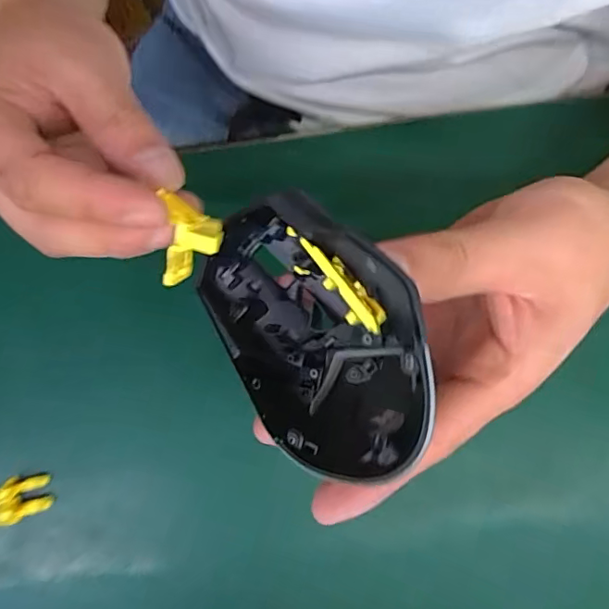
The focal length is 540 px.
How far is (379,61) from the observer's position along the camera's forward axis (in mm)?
317

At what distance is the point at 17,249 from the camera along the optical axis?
0.34m

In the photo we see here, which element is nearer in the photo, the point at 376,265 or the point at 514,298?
the point at 376,265

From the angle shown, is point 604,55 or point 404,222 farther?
point 604,55

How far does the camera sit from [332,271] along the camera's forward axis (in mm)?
197

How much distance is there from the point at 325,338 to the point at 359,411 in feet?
0.11

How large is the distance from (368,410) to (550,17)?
0.671 ft

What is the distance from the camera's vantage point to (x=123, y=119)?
198 mm

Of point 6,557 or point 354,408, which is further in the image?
point 6,557

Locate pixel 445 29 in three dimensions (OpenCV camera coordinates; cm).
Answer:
(6.8, -13.4, 27.0)

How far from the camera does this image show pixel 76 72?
20.3 cm

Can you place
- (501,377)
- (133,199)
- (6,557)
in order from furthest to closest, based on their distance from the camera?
(6,557) > (501,377) > (133,199)

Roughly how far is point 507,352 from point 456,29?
0.16m

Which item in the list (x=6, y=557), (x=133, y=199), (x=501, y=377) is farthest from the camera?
(x=6, y=557)

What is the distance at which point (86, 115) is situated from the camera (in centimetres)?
20.0

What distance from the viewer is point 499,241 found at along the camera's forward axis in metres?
0.20

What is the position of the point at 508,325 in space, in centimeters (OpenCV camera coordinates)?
(7.6, 0.8, 21.1)

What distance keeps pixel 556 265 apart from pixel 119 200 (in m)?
0.16

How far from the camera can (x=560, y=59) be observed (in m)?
0.37

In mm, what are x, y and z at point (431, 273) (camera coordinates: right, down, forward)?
(45, -11, 200)

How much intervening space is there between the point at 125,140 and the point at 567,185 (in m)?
0.17

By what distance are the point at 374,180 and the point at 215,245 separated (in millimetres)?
174

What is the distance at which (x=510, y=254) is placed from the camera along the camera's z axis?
20.0cm
